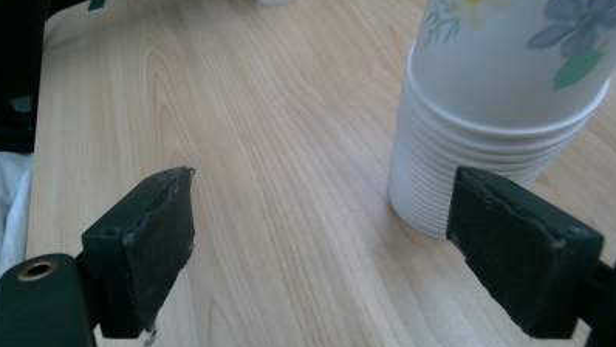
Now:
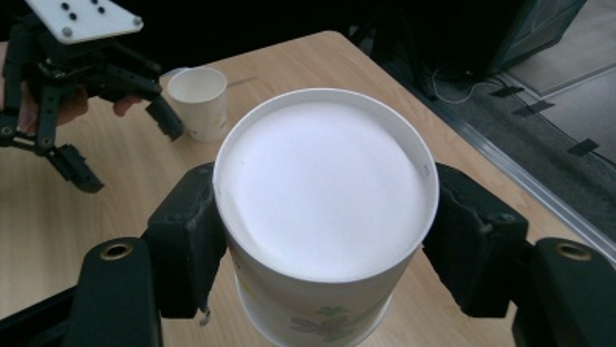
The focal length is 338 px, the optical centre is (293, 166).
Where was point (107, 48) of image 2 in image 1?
out of view
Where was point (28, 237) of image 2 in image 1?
[79, 113]
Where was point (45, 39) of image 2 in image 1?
out of view
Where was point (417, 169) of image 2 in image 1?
moved
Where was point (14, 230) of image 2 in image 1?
[66, 106]
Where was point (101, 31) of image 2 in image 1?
out of view
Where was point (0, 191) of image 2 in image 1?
[55, 72]
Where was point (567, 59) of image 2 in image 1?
out of view
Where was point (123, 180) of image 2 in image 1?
[179, 52]
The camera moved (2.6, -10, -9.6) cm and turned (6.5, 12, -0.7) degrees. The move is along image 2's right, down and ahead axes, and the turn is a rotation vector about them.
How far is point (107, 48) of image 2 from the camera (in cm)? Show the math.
Match in image 1: out of view, so can't triangulate
Depth by eye ≈ 28.7 cm
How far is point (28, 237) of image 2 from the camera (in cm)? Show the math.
Match in image 1: (79, 113)
Lens distortion: small
With the camera's turn undone = (79, 113) rotated by (-6.5, -12, 0.7) degrees = (-33, 142)
Shift in y = 142 - 237 = -95 px
Pixels from centre = 142 - 166 = -24 px
Depth = (focal length · move down - pixels from centre · move ahead) / shift = (338 · (-10) - (-24) · (-9.6)) / (-95) = (-3380 - 230.4) / (-95) = -3610.4 / (-95) = 38.0 cm
